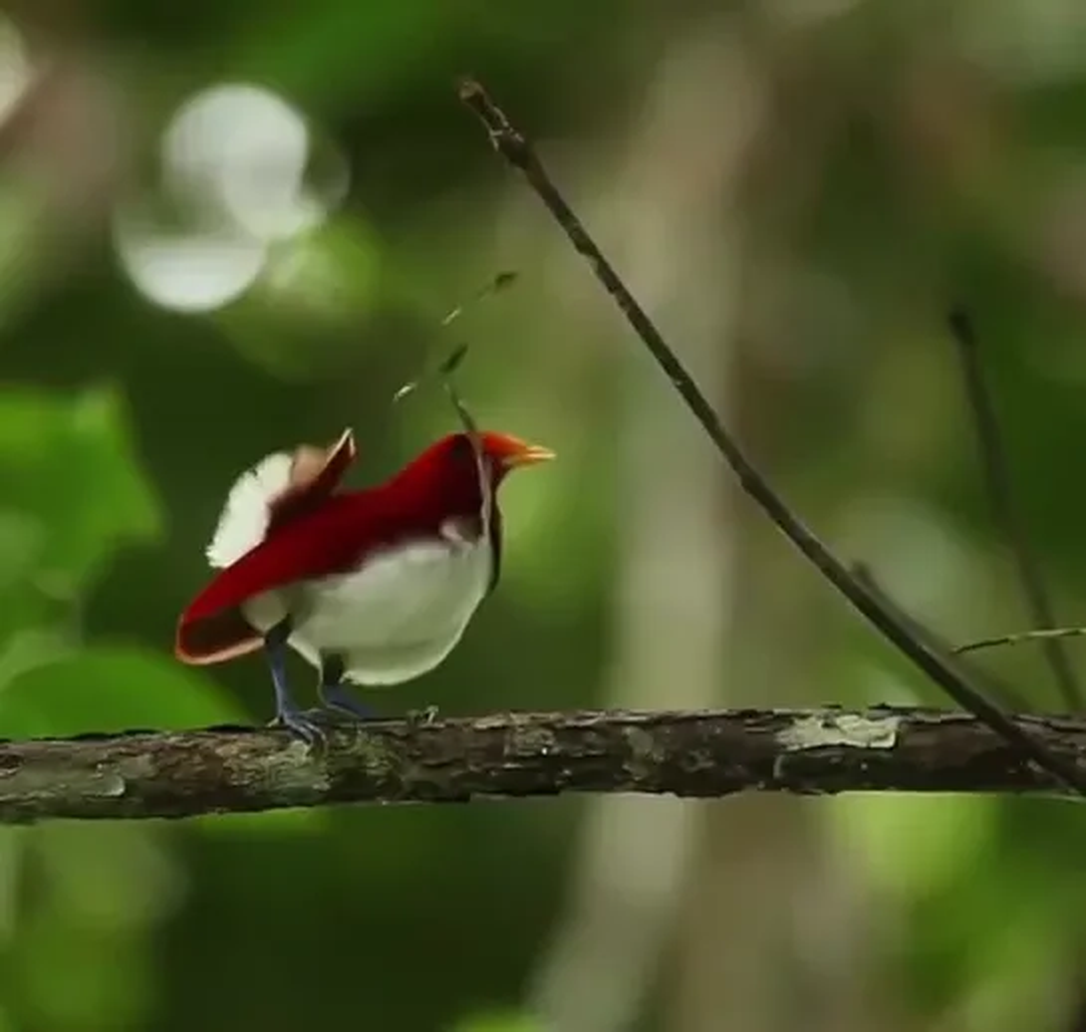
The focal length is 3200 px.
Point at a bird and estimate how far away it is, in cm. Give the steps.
Pixel: (353, 568)
Edge pixels: (182, 660), (552, 457)
Span in pixels = sqrt((552 - 182)^2 + (660 - 457)^2) = 422 px
Physical span ≈ 16.5 cm
Distance from the camera = focal length * physical span / span in pixels = 3200 * 16.5 / 422 = 125.1 cm
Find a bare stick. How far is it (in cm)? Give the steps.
Pixel: (1009, 509)
Edge pixels: (953, 313), (1073, 708)
Span in pixels = sqrt((1073 - 953)^2 + (708 - 313)^2) = 413 px
Physical span ≈ 17.0 cm
Distance from the camera = focal length * physical span / span in pixels = 3200 * 17.0 / 413 = 131.7 cm
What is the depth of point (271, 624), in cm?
126.3
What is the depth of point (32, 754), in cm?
125.2
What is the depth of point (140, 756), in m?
1.240
